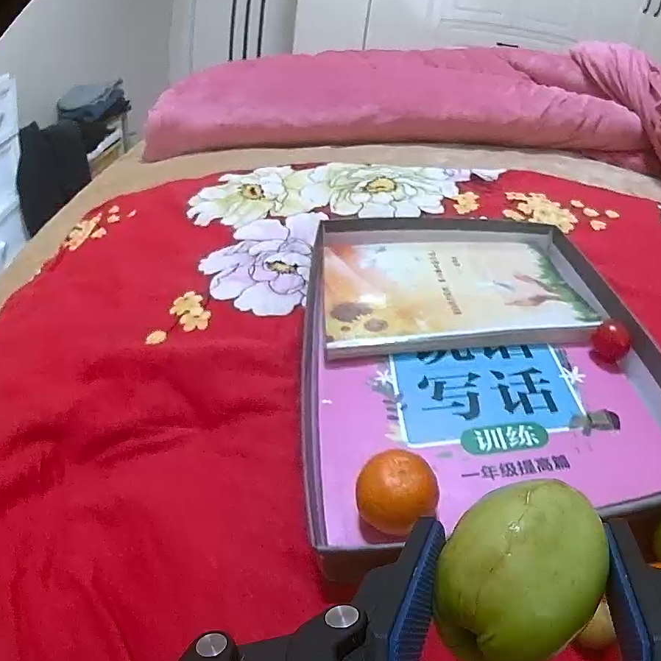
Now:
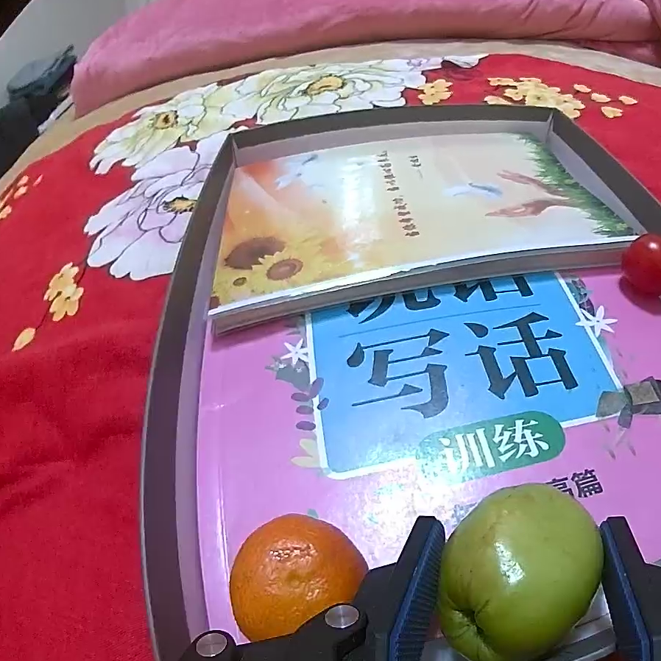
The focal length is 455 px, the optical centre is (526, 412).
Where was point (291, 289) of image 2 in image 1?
[382, 338]
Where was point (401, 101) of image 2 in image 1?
[441, 208]
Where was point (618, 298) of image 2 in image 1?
[588, 362]
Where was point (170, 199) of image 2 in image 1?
[271, 260]
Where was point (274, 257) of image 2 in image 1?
[366, 317]
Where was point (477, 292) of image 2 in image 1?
[497, 353]
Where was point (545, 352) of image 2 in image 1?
[538, 391]
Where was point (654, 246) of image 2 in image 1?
[613, 328]
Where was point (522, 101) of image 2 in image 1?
[531, 215]
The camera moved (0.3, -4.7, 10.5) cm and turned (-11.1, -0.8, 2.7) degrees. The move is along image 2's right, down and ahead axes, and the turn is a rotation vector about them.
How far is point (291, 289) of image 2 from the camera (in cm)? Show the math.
Match in image 1: (382, 338)
Lens distortion: too large to triangulate
Estimated depth ~ 16.0 cm
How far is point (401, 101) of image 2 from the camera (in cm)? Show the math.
Match in image 1: (441, 208)
Lens distortion: too large to triangulate
Estimated depth ~ 28.7 cm
